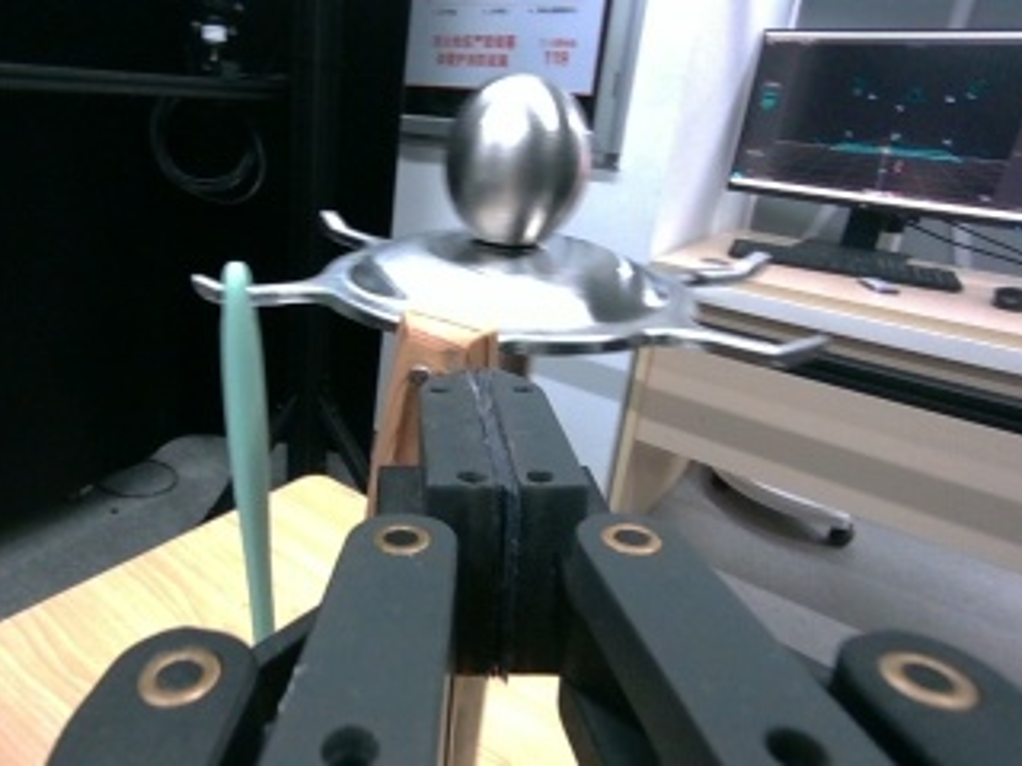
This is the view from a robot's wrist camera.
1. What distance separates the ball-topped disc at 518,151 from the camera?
5.5 inches
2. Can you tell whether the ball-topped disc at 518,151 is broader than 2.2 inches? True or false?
False
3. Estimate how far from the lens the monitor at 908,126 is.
56.4 inches
